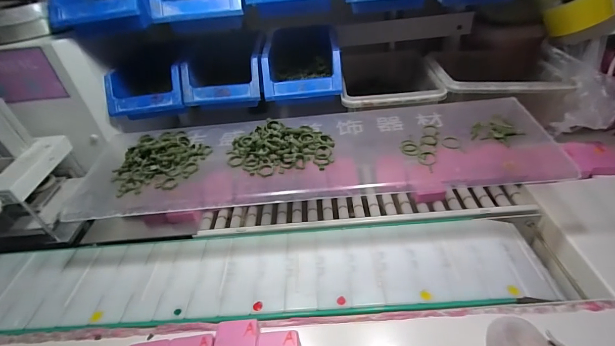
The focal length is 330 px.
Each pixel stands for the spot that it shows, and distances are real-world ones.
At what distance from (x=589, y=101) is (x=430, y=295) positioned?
40.6 cm

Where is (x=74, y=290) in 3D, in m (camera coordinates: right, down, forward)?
(-0.293, 0.147, 0.418)

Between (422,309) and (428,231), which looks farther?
(428,231)

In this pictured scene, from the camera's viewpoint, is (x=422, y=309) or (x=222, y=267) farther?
(x=222, y=267)

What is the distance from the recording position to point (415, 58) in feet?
2.037

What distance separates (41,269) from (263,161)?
33.5 centimetres

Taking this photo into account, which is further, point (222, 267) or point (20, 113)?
point (20, 113)

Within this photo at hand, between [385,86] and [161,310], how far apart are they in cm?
54.5

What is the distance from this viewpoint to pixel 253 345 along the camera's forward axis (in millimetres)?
335

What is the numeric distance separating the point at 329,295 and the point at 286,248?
0.288 feet

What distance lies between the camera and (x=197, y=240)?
46.5cm

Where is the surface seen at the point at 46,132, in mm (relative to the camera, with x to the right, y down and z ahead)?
(-412, -65, 523)

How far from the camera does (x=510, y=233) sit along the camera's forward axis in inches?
16.82

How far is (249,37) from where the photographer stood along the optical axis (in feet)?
1.999

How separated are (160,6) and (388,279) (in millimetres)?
456

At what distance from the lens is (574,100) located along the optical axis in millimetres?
513

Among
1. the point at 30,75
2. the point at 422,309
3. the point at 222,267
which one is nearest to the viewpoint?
the point at 422,309

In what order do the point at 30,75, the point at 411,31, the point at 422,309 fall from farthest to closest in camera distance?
the point at 411,31, the point at 30,75, the point at 422,309

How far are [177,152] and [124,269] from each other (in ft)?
0.553

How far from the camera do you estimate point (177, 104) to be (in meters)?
0.516

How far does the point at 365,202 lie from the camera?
1.644ft

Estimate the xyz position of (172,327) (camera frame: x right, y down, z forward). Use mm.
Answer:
(-154, 175, 378)

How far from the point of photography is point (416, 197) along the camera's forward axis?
0.488 metres
